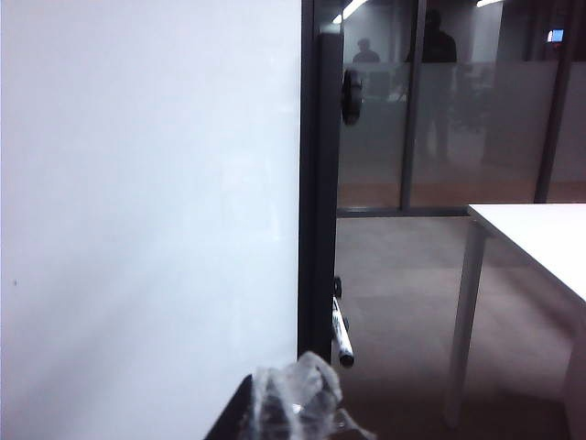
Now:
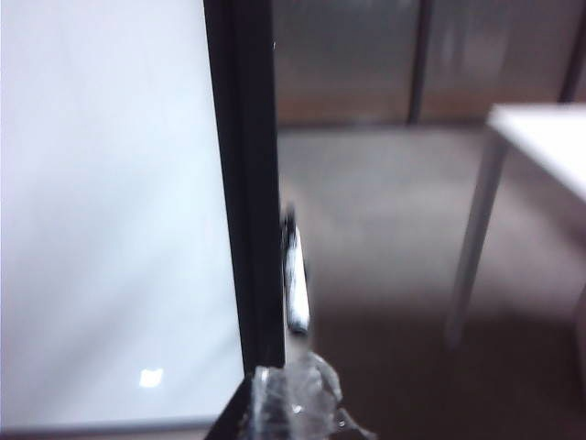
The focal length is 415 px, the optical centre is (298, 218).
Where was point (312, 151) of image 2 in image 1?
hidden
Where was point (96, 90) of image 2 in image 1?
[234, 200]
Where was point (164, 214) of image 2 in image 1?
[259, 275]
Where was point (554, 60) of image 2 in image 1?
[527, 158]
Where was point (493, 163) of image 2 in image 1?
[476, 249]
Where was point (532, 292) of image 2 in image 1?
[523, 371]
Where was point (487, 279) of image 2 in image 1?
[482, 358]
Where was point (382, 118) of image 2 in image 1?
[375, 206]
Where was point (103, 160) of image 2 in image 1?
[229, 241]
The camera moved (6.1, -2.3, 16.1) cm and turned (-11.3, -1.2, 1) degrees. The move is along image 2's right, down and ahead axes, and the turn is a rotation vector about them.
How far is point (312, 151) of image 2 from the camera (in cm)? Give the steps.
Match in image 1: hidden, so can't triangulate
Estimated depth ≈ 282.0 cm
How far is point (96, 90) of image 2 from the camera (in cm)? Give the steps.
Match in image 1: (234, 200)
Lens distortion: small
Without the rotation = (234, 200) rotated by (11.3, 1.2, -1) degrees = (240, 117)
Parallax in x = 240 − 96 = 144 px
Pixels from centre = 240 − 298 = -58 px
Depth = (focal length × move right − pixels from centre × move ahead) / parallax = (415 × 6.1 − (-58) × 16.1) / 144 = (2531.5 − (-933.8)) / 144 = 3465.3 / 144 = 24.1 cm
